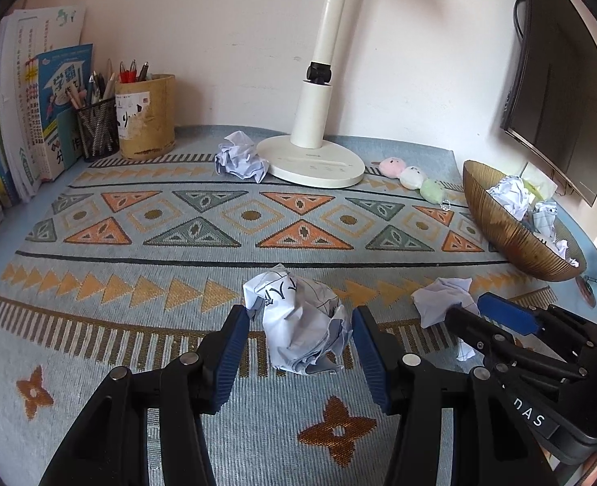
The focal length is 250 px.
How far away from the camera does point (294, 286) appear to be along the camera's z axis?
0.099 metres

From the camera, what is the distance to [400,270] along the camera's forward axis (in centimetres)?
20.9

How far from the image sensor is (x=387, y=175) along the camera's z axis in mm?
349

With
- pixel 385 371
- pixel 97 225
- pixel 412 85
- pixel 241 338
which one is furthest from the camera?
pixel 412 85

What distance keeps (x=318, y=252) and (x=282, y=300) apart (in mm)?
116

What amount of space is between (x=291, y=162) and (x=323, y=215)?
9.2 centimetres

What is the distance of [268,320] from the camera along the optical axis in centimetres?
9.8

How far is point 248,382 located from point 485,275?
0.265m

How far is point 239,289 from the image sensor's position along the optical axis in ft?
0.551

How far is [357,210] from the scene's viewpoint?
0.272m

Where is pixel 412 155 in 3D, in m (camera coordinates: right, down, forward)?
(0.222, -0.171, 0.431)

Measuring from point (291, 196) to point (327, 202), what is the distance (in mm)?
40

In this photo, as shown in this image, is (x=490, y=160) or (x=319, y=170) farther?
(x=490, y=160)

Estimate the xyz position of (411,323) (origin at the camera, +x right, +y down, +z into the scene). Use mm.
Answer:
(84, 60, 167)

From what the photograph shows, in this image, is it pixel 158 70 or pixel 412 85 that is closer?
pixel 158 70

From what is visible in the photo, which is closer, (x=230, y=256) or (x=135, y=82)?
(x=230, y=256)

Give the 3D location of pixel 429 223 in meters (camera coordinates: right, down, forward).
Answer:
(0.164, -0.025, 0.282)

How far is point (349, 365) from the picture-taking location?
0.137m

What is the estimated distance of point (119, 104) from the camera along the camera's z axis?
0.773ft

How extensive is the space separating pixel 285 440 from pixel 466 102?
59.9 cm

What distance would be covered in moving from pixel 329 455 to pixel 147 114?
39.2 cm

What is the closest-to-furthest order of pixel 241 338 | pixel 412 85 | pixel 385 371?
pixel 385 371, pixel 241 338, pixel 412 85

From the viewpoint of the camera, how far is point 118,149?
31.3cm
